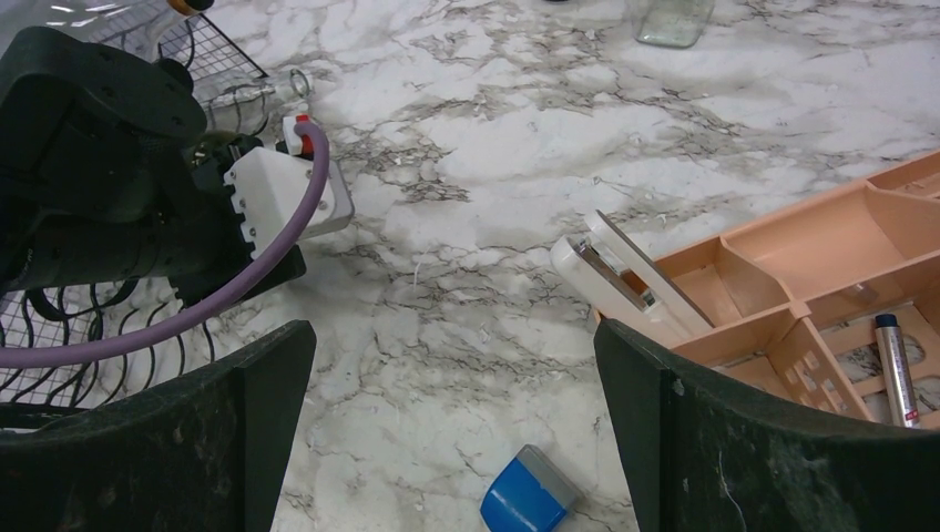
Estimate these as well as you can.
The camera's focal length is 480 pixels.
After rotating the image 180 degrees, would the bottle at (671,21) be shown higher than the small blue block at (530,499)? no
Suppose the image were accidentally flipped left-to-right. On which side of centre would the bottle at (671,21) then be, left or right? left
